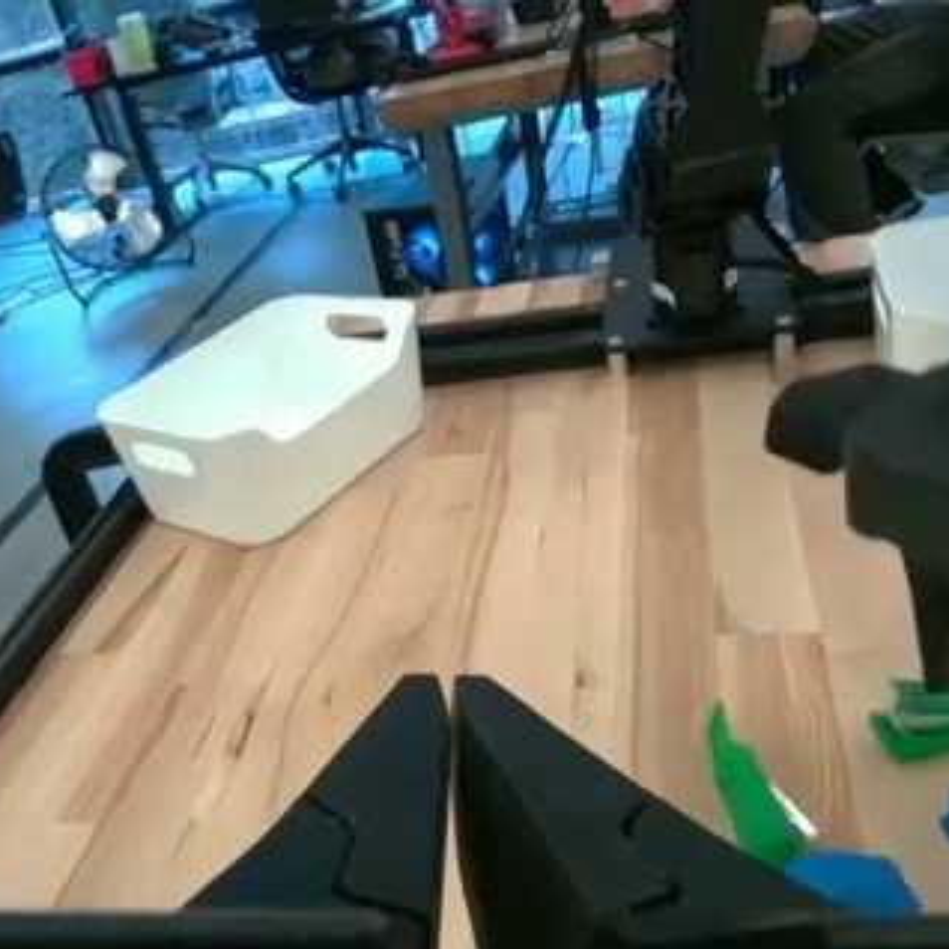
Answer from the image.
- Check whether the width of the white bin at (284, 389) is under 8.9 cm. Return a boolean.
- False
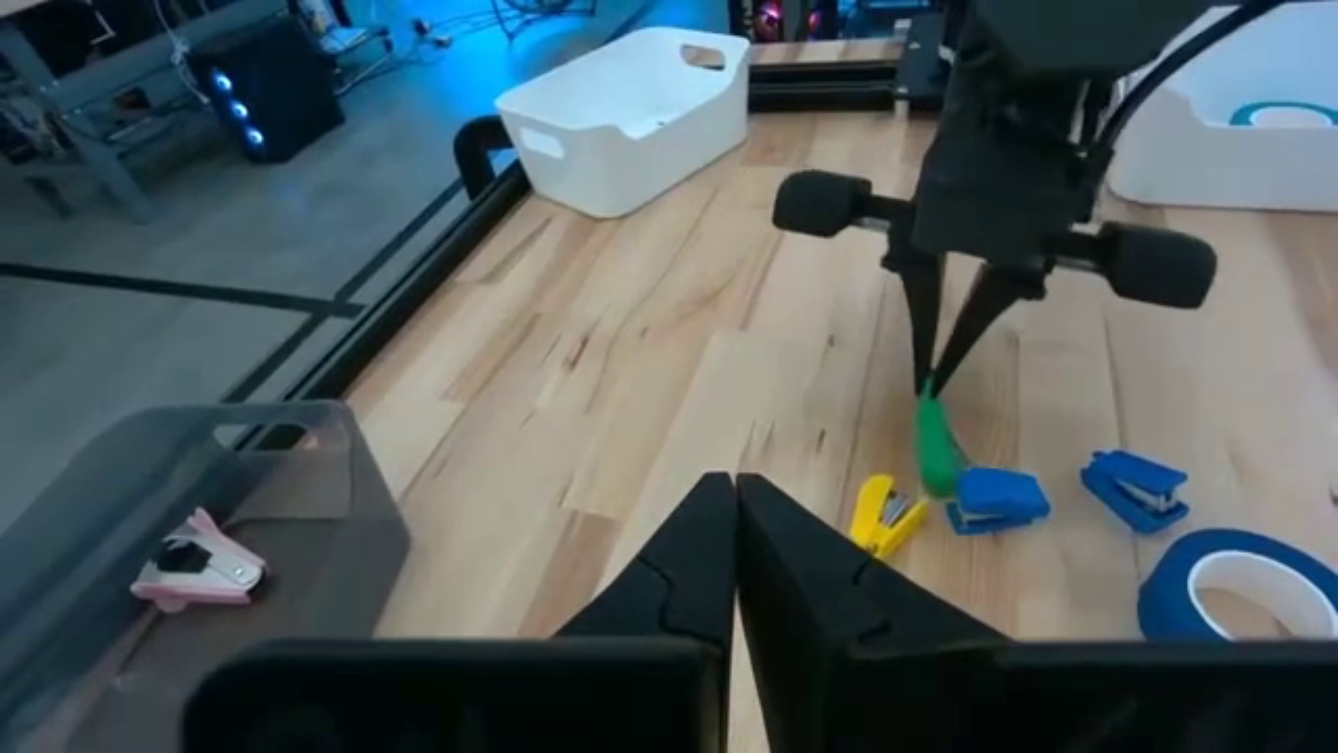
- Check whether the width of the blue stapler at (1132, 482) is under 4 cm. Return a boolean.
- True
